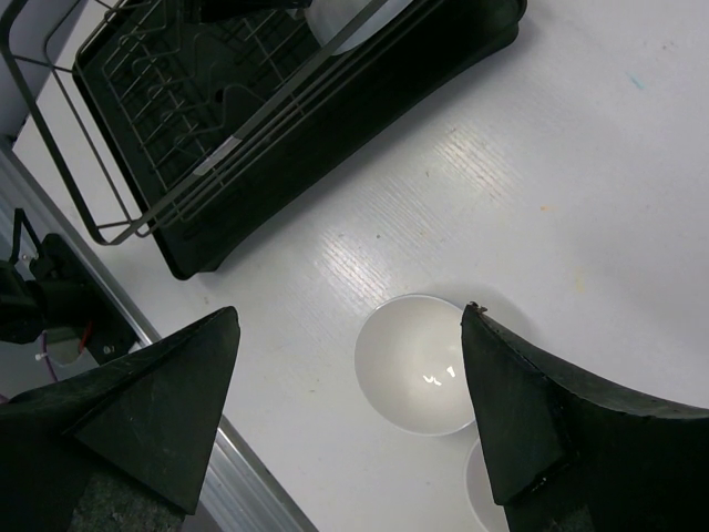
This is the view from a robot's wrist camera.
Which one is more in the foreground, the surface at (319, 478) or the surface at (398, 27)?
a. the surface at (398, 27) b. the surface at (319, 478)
a
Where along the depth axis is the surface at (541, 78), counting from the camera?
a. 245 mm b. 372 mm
b
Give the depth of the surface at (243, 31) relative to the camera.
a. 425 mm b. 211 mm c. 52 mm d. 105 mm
a
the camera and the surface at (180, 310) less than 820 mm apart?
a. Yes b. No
a
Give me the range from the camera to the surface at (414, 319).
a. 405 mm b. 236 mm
a
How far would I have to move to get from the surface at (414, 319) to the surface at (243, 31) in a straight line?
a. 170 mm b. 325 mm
b
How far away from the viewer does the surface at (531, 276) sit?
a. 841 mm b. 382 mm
b
